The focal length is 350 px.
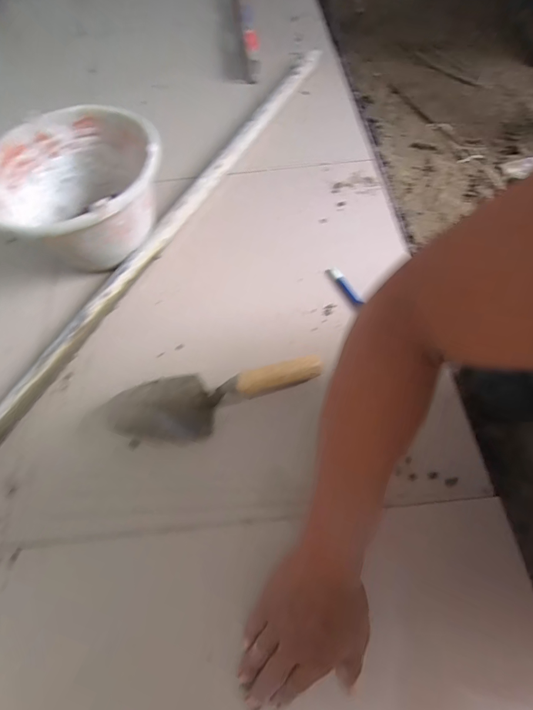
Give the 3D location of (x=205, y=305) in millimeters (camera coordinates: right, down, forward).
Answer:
(-101, -83, 562)

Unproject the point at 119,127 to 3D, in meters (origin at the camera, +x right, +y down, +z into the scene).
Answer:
(-0.226, -0.350, 0.497)

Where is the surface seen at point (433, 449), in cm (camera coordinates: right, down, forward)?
(21.3, 11.7, 47.4)

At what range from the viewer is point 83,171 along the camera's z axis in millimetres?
564

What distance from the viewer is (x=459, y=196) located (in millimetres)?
674

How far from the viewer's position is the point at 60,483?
45.8 cm

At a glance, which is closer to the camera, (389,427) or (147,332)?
(389,427)

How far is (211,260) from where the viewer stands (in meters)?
0.59

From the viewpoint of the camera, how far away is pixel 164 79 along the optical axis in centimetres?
75.0

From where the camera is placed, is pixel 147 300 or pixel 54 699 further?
pixel 147 300

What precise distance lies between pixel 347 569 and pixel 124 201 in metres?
0.48

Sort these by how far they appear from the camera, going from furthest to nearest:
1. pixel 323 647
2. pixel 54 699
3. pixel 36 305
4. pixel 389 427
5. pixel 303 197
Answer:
pixel 303 197 → pixel 36 305 → pixel 54 699 → pixel 323 647 → pixel 389 427

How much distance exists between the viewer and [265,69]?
736 millimetres

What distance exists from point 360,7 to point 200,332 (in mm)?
1116

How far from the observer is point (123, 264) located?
1.771ft

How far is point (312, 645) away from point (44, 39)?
56.93 inches

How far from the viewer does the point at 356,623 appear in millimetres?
345

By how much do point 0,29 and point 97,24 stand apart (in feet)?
0.98

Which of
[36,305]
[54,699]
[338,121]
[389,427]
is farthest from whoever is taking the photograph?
[338,121]

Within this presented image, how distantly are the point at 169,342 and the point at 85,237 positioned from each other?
0.19 meters

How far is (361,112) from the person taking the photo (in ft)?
2.48

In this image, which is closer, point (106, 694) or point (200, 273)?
point (106, 694)

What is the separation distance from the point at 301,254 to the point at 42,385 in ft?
1.45
